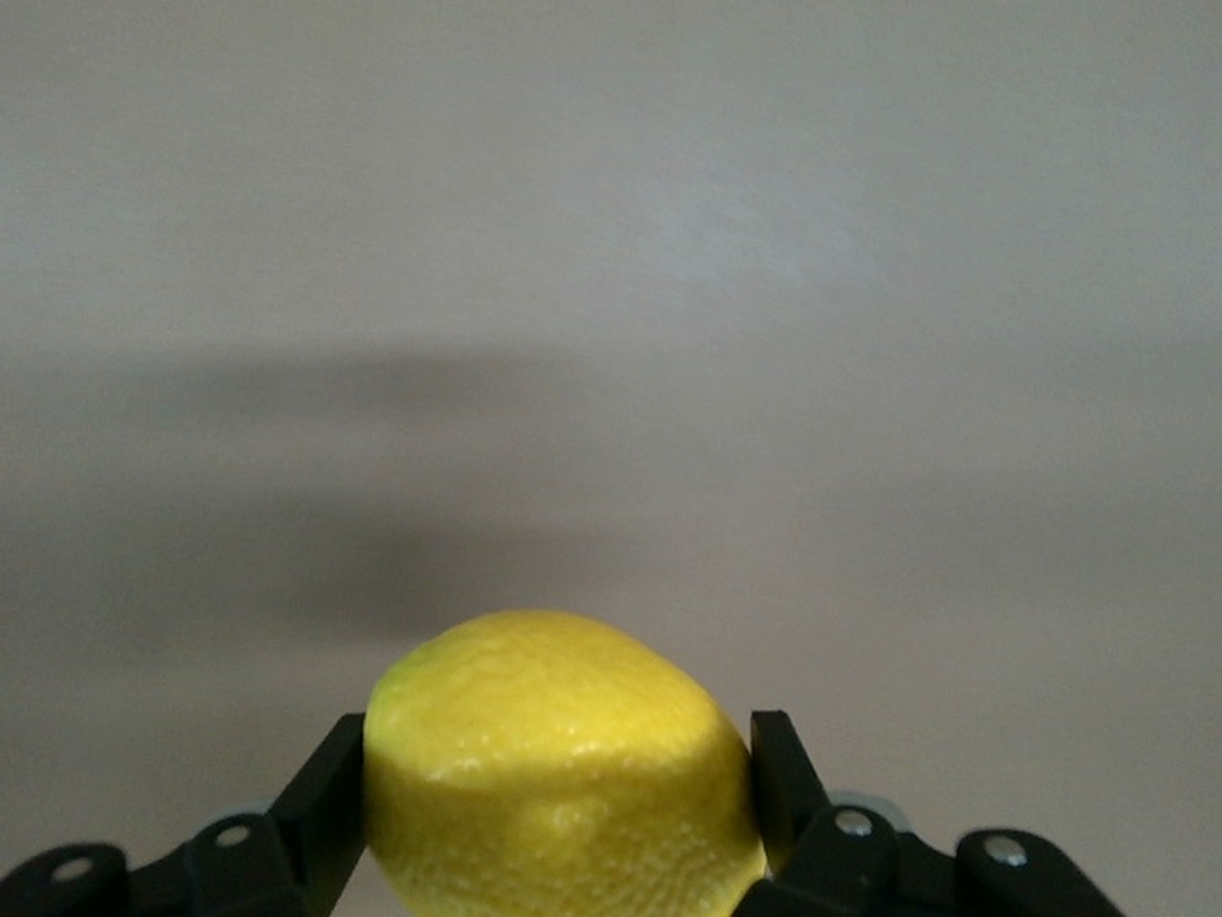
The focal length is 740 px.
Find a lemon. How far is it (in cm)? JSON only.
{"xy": [554, 772], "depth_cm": 12.3}
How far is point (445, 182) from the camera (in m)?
0.32
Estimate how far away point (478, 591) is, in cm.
34.6
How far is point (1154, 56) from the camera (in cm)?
32.5
